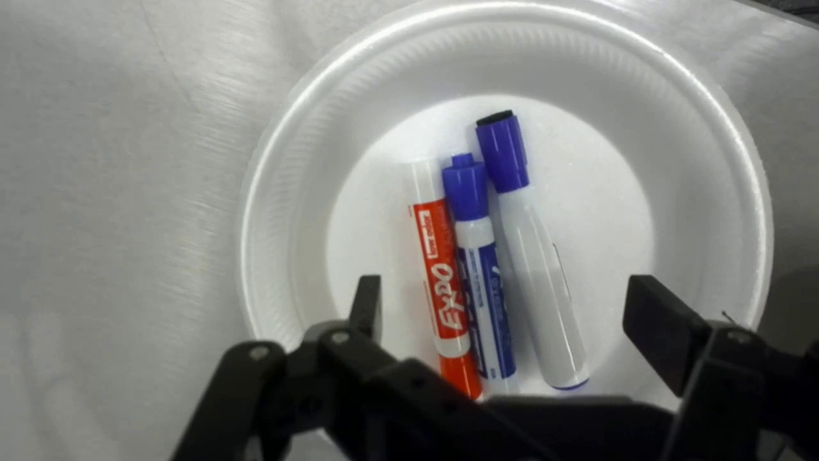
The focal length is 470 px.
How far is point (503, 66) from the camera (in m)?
0.193
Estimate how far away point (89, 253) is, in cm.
23.8
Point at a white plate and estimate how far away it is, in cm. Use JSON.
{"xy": [647, 167], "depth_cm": 20.3}
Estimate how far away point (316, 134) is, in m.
0.199
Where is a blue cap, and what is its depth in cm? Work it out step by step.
Pixel: (499, 129)
Edge pixels: (494, 114), (513, 189)
Apparent span = sqrt((513 - 494)**2 + (189 - 114)**2) = 77 px
Physical span ~ 3.2 cm
Depth = focal length * physical span / apparent span = 470 * 3.2 / 77 = 19.5 cm
